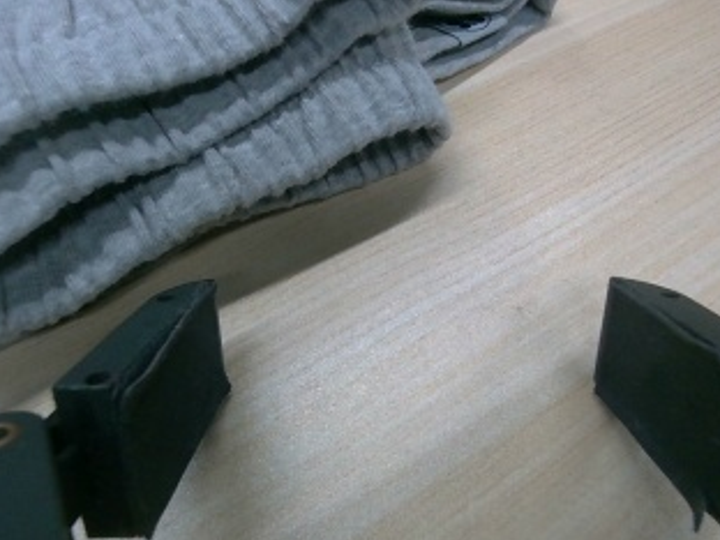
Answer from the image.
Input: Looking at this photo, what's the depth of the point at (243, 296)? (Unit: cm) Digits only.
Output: 11.3
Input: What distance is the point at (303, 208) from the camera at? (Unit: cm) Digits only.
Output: 12.5
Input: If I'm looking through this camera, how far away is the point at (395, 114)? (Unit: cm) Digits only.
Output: 10.6
